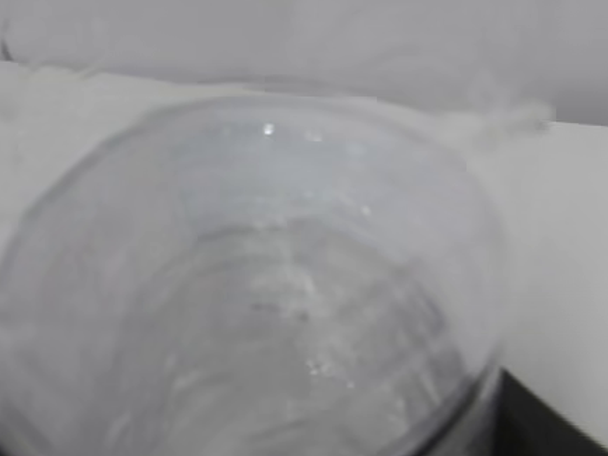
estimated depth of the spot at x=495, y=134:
32 centimeters.
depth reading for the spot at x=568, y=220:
27 centimeters.
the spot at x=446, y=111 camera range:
34 centimeters.
